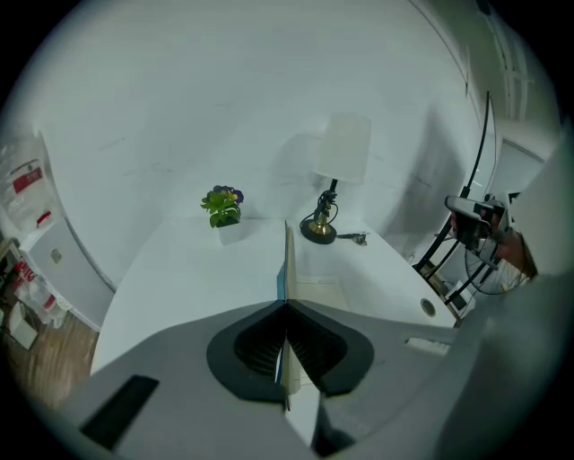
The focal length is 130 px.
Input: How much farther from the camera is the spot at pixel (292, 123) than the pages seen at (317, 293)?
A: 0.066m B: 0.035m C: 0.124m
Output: A: 0.066m
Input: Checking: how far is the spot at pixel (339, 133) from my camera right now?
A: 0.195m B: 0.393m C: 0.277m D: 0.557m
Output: C: 0.277m
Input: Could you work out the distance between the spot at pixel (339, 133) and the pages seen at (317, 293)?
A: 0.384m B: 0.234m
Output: A: 0.384m
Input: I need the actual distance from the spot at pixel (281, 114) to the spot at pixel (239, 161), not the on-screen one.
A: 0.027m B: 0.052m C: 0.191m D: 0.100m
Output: C: 0.191m
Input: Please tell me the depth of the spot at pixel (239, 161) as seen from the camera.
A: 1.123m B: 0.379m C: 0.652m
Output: B: 0.379m
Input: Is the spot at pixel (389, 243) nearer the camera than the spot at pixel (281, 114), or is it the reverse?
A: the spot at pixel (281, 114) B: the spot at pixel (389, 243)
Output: A: the spot at pixel (281, 114)
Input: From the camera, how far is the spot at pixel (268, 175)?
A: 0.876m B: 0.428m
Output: B: 0.428m
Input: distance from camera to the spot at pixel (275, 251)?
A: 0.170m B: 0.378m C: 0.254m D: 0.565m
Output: B: 0.378m
